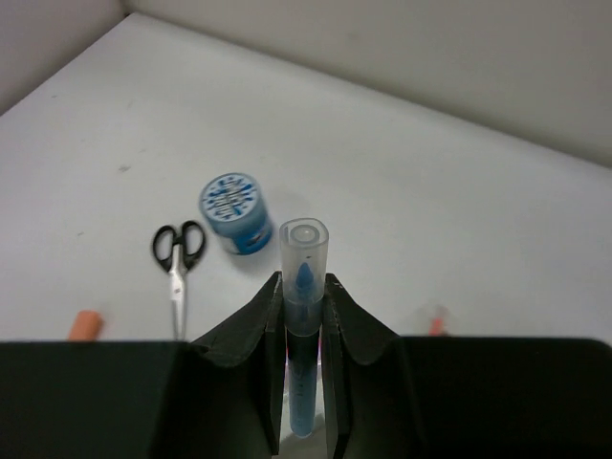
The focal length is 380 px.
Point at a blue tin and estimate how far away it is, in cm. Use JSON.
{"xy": [232, 206], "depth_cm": 38.0}
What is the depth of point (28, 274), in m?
0.45
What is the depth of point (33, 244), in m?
0.47
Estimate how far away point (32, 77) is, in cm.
65.3
